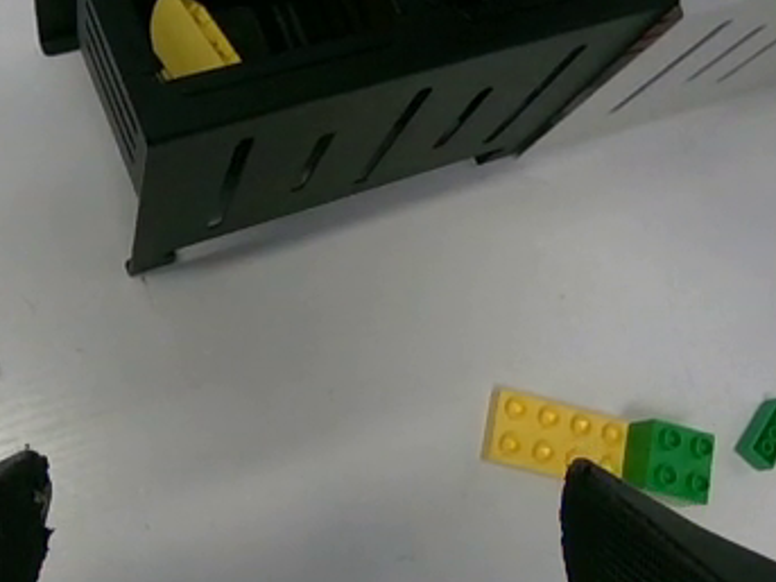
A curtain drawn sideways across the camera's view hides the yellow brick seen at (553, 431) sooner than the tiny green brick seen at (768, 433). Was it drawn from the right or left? left
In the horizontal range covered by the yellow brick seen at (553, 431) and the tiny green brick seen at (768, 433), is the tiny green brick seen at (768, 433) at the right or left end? right
